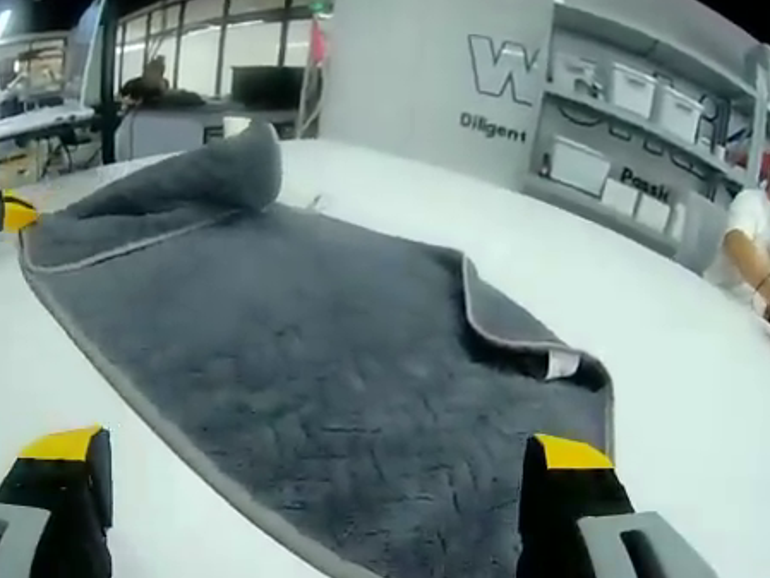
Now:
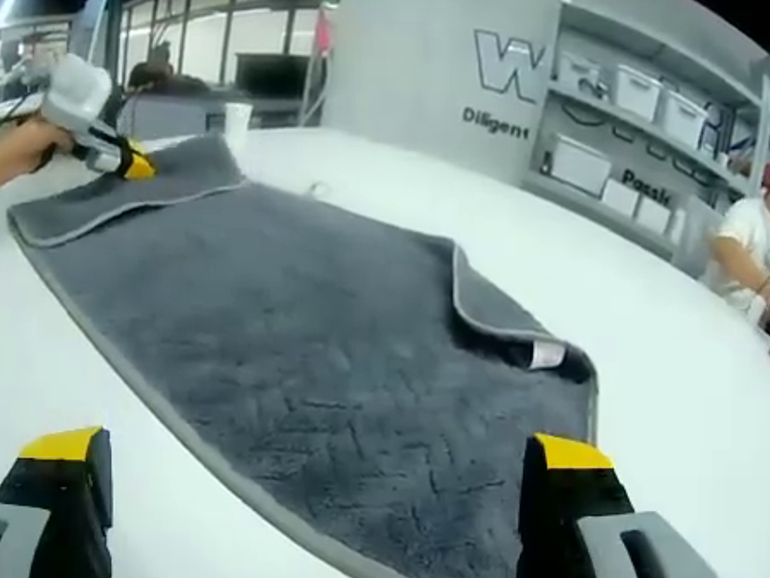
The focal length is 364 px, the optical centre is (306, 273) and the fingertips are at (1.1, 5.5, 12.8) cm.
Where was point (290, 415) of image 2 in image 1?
[309, 442]
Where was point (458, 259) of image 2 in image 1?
[468, 271]
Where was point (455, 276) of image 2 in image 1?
[466, 289]
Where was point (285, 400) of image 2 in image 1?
[302, 427]
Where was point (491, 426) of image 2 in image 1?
[510, 441]
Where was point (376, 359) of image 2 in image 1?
[392, 379]
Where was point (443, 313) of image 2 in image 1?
[456, 327]
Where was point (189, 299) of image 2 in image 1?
[199, 324]
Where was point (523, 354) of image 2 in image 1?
[538, 364]
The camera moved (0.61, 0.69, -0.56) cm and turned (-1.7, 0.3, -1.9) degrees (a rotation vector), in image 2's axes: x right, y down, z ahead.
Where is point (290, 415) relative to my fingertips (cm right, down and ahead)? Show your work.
In image 1: (309, 442)
Lens distortion: too large to triangulate
Estimated depth ≈ 18.0 cm
Right of the camera ≈ -0.8 cm
Down from the camera ≈ 7.5 cm
From the fingertips = (right, down, depth) - fingertips = (-0.8, 7.5, 18.0) - (1.1, 5.5, 12.8) = (-1.9, 2.0, 5.2) cm
Between the fingers? no
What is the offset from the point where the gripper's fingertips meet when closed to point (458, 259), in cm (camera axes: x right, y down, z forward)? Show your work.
In image 1: (468, 271)
Lens distortion: small
Without the rotation = (468, 271) rotated by (1.7, -0.3, 1.9) degrees = (466, 266)
Parallax in x = 466 - 458 = 8 px, too small to triangulate
Estimated depth ≈ 32.6 cm
Right of the camera ≈ 14.5 cm
Down from the camera ≈ -1.3 cm
From the fingertips = (right, down, depth) - fingertips = (14.5, -1.3, 32.6) - (1.1, 5.5, 12.8) = (13.4, -6.8, 19.8) cm
Between the fingers? no
